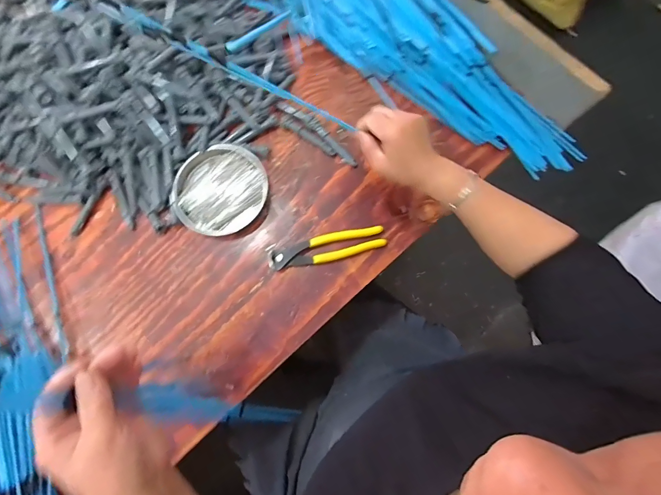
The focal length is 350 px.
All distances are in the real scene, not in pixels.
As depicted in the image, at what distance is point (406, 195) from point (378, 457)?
0.358 m

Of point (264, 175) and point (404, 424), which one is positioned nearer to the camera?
point (404, 424)

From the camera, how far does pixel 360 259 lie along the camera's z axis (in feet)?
1.650

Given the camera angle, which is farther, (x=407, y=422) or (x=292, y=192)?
(x=292, y=192)

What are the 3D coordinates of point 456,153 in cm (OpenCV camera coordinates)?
(19.7, -14.8, 54.6)

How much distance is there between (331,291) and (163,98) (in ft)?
1.233

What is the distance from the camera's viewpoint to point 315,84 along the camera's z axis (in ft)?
1.780

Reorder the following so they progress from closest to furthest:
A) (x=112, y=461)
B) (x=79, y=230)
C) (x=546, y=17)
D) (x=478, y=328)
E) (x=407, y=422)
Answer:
(x=112, y=461)
(x=407, y=422)
(x=79, y=230)
(x=478, y=328)
(x=546, y=17)

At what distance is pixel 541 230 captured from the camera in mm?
412

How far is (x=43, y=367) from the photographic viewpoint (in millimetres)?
466

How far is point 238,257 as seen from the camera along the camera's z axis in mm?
515

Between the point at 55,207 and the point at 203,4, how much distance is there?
1.279ft

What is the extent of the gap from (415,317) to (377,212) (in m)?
0.236

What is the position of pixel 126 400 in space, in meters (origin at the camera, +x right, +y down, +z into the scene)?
(-0.173, 0.130, 0.296)

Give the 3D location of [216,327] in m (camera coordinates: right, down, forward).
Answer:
(-0.163, 0.115, 0.499)

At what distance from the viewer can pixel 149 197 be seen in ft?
1.716

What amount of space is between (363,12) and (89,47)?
409 mm

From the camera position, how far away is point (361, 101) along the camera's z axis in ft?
1.856

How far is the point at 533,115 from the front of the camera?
1.778 ft

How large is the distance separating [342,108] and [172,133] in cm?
26.3

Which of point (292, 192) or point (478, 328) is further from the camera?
point (478, 328)

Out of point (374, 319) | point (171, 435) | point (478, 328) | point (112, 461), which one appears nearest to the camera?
point (112, 461)

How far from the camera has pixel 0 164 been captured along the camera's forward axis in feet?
1.779
